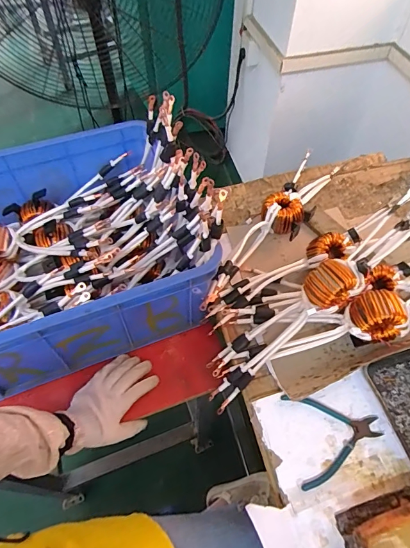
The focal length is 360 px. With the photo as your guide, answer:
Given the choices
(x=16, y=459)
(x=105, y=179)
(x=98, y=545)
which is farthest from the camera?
(x=105, y=179)

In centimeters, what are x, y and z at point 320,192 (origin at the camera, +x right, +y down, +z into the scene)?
(27.4, -19.2, 86.5)

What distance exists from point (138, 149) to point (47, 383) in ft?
1.716

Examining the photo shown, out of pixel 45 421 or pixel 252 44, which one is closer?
pixel 45 421

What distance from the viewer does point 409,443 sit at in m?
0.542

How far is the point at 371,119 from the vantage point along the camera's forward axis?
4.523ft

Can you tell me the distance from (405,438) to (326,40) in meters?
1.246

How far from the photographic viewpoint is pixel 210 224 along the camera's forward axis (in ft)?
1.768

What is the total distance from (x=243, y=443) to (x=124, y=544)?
654 millimetres

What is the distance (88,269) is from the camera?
0.616 meters

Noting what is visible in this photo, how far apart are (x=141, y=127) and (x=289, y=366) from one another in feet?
1.913

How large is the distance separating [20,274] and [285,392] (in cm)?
54.3

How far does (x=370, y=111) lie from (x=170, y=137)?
1.040m

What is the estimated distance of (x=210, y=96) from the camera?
1.832 metres

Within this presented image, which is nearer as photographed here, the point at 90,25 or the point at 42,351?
the point at 42,351

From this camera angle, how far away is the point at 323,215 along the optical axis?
32.51 inches

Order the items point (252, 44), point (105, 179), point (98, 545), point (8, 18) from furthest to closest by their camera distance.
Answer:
1. point (252, 44)
2. point (8, 18)
3. point (105, 179)
4. point (98, 545)

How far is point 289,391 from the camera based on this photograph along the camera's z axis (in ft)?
1.893

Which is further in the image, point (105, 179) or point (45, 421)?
point (105, 179)

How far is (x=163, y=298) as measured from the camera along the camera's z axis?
0.619 meters

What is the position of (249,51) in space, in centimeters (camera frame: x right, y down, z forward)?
(16.5, -82.0, 134.8)

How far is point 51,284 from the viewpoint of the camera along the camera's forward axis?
63.2 centimetres

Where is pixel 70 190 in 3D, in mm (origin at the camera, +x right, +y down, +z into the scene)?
(-304, -189, 825)
